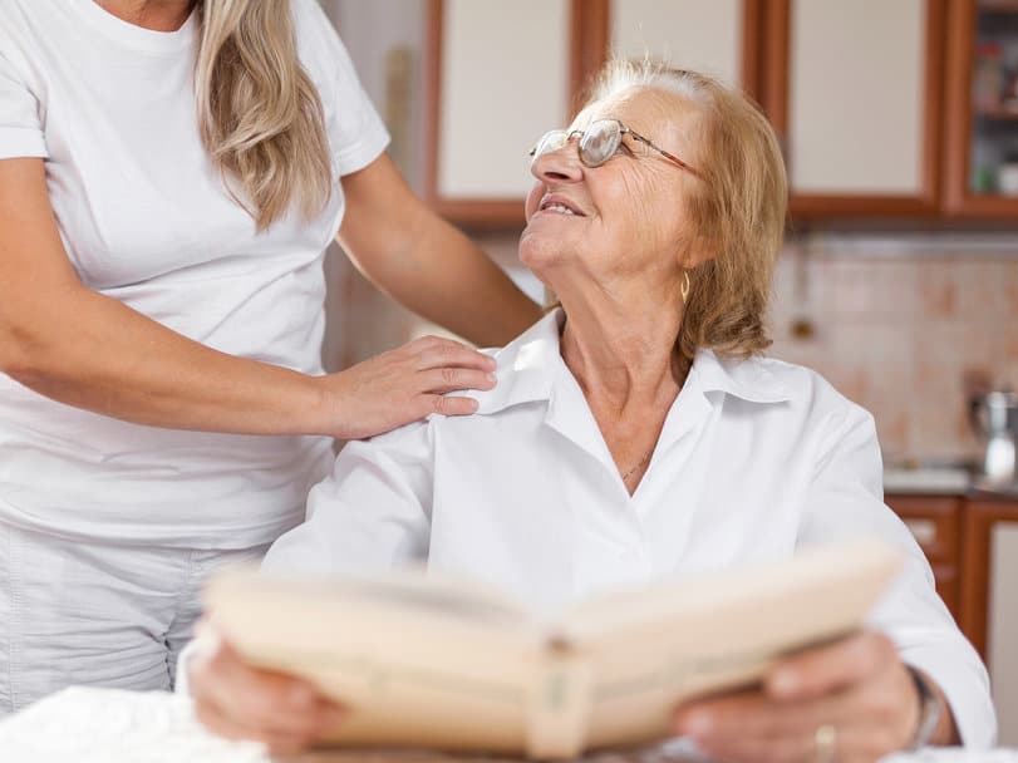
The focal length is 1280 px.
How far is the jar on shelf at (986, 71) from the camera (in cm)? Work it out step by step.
Endpoints: (988, 42), (988, 108)
True span: about 17.4 cm
Span in the image = 108 - 42 = 66 px
Depth = focal length * true span / span in the image = 1280 * 17.4 / 66 = 337.5 cm
